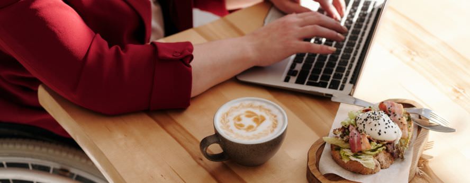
[INFO] gripper opening for the open-faced sandwich: 0.09 meters
[INFO] camera-to-buttoned cuff distance: 1.04 meters
[INFO] camera depth of the ceramic mug: 0.94 meters
[INFO] the open-faced sandwich depth: 0.93 meters
[INFO] breadth of the ceramic mug: 0.09 meters
[INFO] max dimension of the poached egg: 0.07 meters
[INFO] camera-to-poached egg distance: 0.93 meters
